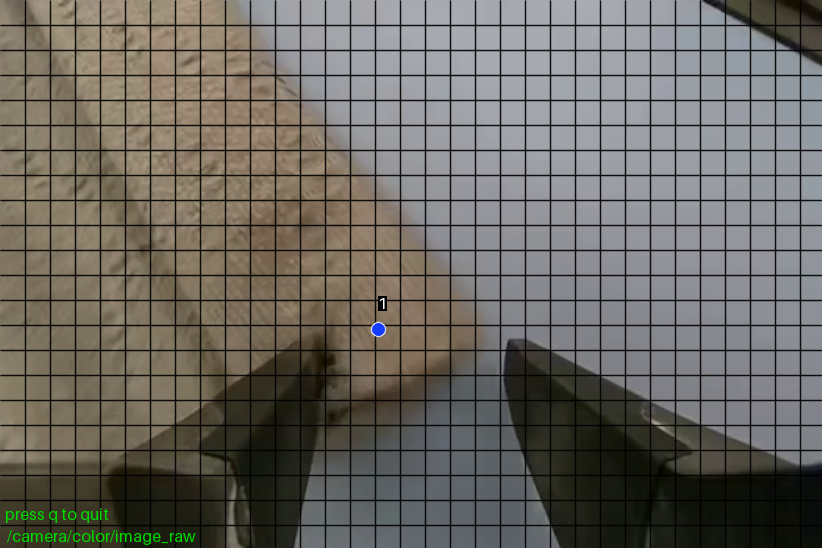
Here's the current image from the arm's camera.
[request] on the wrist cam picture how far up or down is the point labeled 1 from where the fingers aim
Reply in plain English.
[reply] In tool coordinates, the vertical delta from the gripper's pointing axis to the point labeled 1 is 7 millimetres up.
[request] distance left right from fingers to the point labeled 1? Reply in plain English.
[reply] The sideways correction needed to align the end effector with the point labeled 1 is 8 millimetres to the left.
